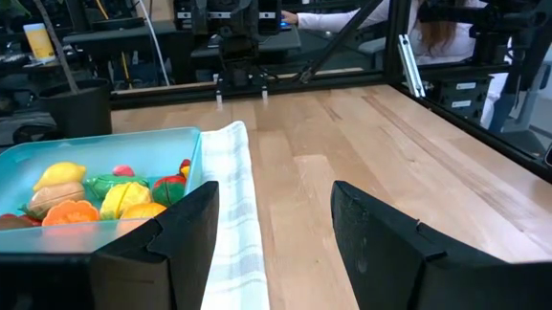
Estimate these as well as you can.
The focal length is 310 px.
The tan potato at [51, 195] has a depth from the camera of 36.0 centimeters.
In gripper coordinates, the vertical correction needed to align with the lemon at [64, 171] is 11.0 centimeters down.
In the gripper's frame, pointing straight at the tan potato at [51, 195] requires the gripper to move down.
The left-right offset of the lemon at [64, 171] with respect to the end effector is 23.9 centimeters to the left.
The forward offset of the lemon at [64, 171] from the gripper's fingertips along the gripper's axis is 24.8 centimeters.
